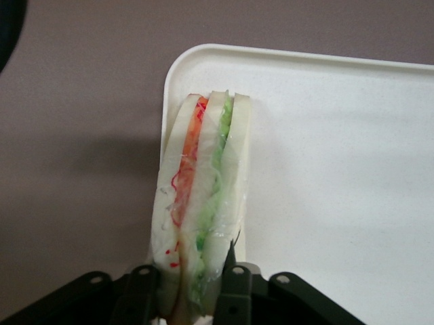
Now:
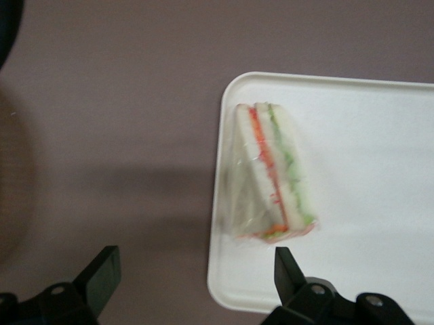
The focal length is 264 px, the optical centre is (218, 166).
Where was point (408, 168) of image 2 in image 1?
[414, 182]
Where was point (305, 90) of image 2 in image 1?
[283, 72]
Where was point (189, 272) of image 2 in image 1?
hidden
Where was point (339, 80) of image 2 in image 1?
[331, 60]
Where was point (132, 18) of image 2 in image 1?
out of view
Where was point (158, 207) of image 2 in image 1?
[82, 230]
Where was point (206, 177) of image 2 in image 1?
[146, 191]
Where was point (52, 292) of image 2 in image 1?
on the gripper
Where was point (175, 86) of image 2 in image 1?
[99, 61]
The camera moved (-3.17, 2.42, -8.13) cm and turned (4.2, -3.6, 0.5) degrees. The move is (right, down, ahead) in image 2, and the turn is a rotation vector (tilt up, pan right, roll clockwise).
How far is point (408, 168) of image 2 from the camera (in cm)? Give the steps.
Same point in image 1: (414, 182)
Lens distortion: small
Without the rotation = (414, 182) rotated by (-4.2, 3.6, -0.5) degrees = (443, 201)
Shift in x = 443 − 408 = 35 px
Pixels from centre = 443 − 218 = 225 px
Depth = (focal length × move right − pixels from centre × move ahead) / shift = (264 × (-3.17) − 225 × (-8.13)) / 35 = (-836.88 − (-1829.25)) / 35 = 992.37 / 35 = 28.4 cm
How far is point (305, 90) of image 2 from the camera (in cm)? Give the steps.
Same point in image 1: (283, 72)
Lens distortion: small
Without the rotation = (283, 72) rotated by (-4.2, 3.6, -0.5) degrees = (298, 91)
Shift in x = 298 − 305 = -7 px, too small to triangulate
Estimated depth ≈ 28.5 cm
